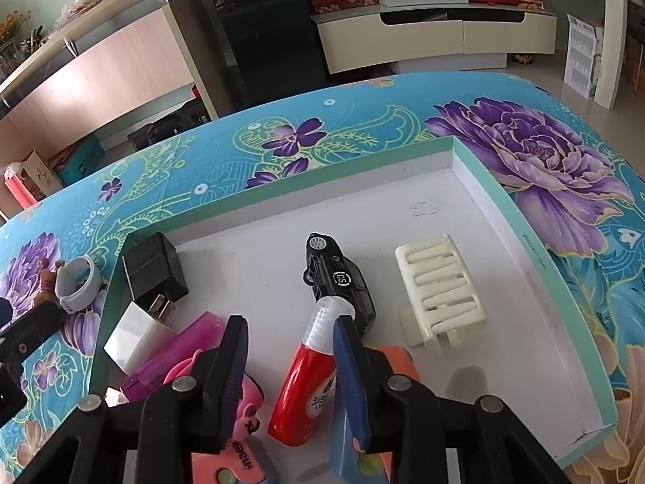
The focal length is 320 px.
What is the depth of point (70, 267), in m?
0.272
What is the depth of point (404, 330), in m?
0.163
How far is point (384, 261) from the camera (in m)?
0.199
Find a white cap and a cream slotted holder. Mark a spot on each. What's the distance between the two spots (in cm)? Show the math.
White cap: pixel (330, 309), depth ~ 13.6 cm
Cream slotted holder: pixel (447, 306), depth ~ 12.0 cm
Offset across the image ~ 4.9 cm
Depth offset = 13.6 - 12.0 = 1.6 cm
Total distance = sqrt(offset across the image**2 + depth offset**2) = sqrt(4.9**2 + 1.6**2) = 5.2 cm
